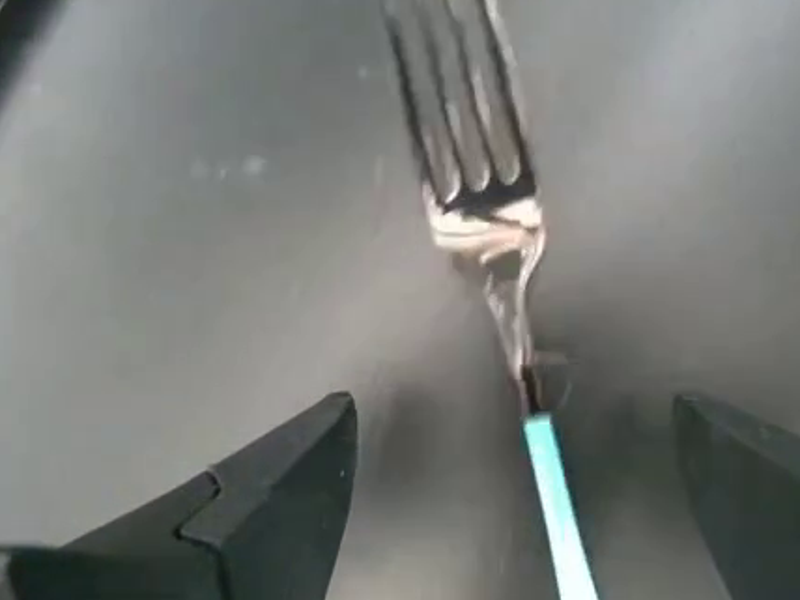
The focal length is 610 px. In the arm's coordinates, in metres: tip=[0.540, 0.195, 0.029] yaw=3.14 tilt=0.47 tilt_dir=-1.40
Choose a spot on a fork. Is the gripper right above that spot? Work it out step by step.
Fork: at (505, 313)
Going straight down, the gripper lands at: (520, 422)
Error right in the image ≈ -0.002 m
Error up in the image ≈ 0.020 m
Image right, in the arm's axes = (cos(yaw), sin(yaw)) = (cos(3.14), sin(3.14)) = (-1.000, 0.002)
Image up, in the arm's axes = (-sin(yaw), cos(yaw)) = (-0.002, -1.000)
Move = error right × image right + error up × image up = -0.002 × (-1.000, 0.002) + 0.020 × (-0.002, -1.000) = (0.002, -0.020) m
Goal = tip + move = (0.540, 0.195) + (0.002, -0.020) = (0.542, 0.175) m
Distance to move = √(0.002² + (-0.020)²) = 0.02010 m
Lined up (within 0.02 m)? 0.02010 ≥ 0.02, so no
